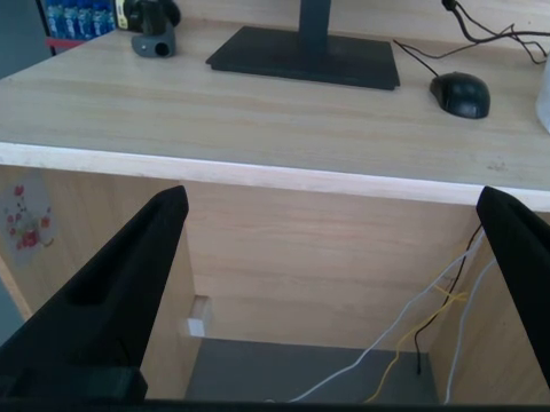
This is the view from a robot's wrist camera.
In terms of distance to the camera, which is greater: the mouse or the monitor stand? The monitor stand.
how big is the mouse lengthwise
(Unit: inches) 2.6 inches.
